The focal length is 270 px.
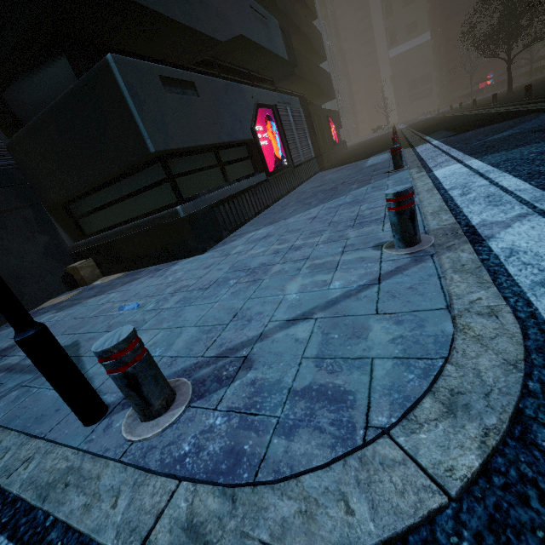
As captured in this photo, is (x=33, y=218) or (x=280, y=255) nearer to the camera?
(x=280, y=255)

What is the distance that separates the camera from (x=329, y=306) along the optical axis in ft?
7.00

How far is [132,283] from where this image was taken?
5.16 m

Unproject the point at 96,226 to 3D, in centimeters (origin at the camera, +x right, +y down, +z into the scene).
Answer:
(-454, -120, 704)

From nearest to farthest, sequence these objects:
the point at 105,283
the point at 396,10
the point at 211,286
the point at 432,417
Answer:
the point at 432,417 < the point at 211,286 < the point at 105,283 < the point at 396,10

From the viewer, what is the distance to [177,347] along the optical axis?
2.34 m

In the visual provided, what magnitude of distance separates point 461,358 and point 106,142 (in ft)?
20.3

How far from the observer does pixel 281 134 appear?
995 cm

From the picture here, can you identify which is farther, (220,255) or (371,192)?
(371,192)

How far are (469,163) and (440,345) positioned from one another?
5.11m

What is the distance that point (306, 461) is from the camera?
1.12m

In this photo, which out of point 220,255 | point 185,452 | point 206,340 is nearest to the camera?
point 185,452

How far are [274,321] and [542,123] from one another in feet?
26.6

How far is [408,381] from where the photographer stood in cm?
129

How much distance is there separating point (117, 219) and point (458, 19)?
64.6 meters

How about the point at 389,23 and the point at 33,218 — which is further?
the point at 389,23

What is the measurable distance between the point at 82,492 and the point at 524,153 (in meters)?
6.61

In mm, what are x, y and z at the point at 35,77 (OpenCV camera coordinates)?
(-4892, -4014, 5621)

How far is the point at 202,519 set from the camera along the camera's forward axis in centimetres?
108

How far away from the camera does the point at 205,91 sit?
6391 mm

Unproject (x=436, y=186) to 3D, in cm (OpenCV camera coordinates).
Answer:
(271, -143, 450)

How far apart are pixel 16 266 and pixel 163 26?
6.17 metres

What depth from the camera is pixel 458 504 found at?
90cm
